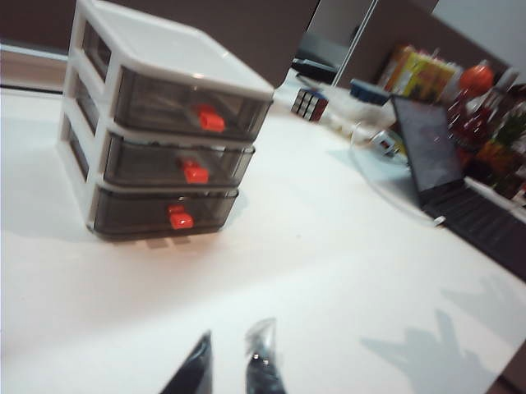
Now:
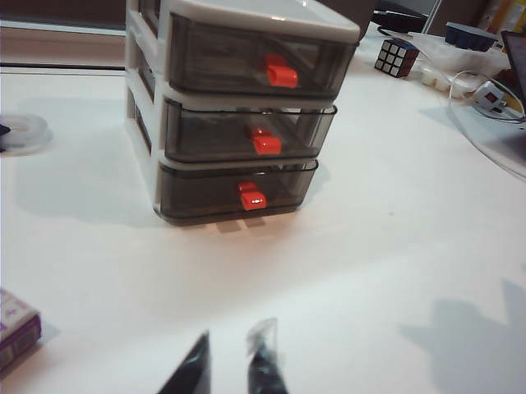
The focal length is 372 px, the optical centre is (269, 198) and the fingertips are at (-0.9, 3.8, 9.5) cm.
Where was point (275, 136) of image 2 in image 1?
[202, 168]
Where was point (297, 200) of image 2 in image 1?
[220, 222]
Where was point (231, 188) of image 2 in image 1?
[161, 210]
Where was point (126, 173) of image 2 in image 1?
[58, 192]
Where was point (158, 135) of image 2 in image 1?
[98, 161]
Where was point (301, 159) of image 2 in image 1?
[224, 188]
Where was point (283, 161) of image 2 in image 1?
[209, 189]
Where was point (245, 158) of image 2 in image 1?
[176, 185]
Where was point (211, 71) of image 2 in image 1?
[151, 113]
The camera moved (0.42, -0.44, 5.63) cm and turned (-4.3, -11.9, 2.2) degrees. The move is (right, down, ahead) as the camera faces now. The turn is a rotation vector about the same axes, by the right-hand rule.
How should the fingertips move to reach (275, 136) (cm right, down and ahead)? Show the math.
Match in image 1: (202, 168)
Lens distortion: small
Corrected for the turn = (202, 168) rotated by (4.3, 11.9, -2.2) degrees = (278, 141)
Parallax in y = 141 - 136 = 5 px, too small to triangulate
Estimated depth: about 27.0 cm
Right of the camera = (x - centre x) * depth / focal length = (275 - 269) * 27.0 / 372 = 0.4 cm
Down from the camera = (y - centre y) * depth / focal length = (136 - 198) * 27.0 / 372 = -4.5 cm
From the fingertips = (right, down, depth) - fingertips = (0.4, -4.5, 27.0) - (-0.9, 3.8, 9.5) = (1.3, -8.3, 17.5) cm
Between the fingers? no
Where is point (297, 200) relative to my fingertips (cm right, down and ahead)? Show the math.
Match in image 1: (220, 222)
Lens distortion: small
Corrected for the turn = (220, 222) rotated by (4.3, 11.9, -2.2) degrees = (298, 194)
Parallax in y = 194 - 200 = -6 px, too small to triangulate
Estimated depth: about 33.3 cm
Right of the camera = (x - centre x) * depth / focal length = (297 - 269) * 33.3 / 372 = 2.5 cm
Down from the camera = (y - centre y) * depth / focal length = (200 - 198) * 33.3 / 372 = 0.2 cm
From the fingertips = (right, down, depth) - fingertips = (2.5, 0.2, 33.3) - (-0.9, 3.8, 9.5) = (3.4, -3.6, 23.8) cm
Between the fingers? no
